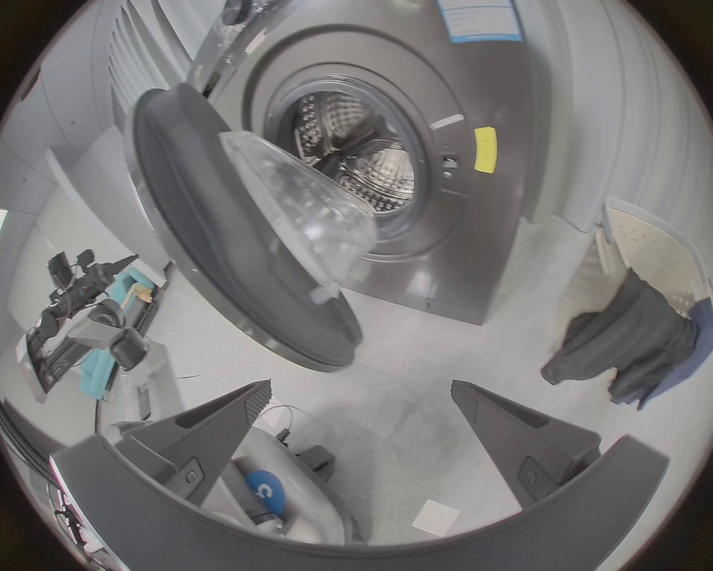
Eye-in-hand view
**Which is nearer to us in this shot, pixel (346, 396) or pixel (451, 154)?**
Pixel (451, 154) is the nearer one.

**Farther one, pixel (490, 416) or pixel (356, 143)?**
Pixel (356, 143), it's more distant.

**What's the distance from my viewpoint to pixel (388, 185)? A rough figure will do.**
Maybe 53 cm.

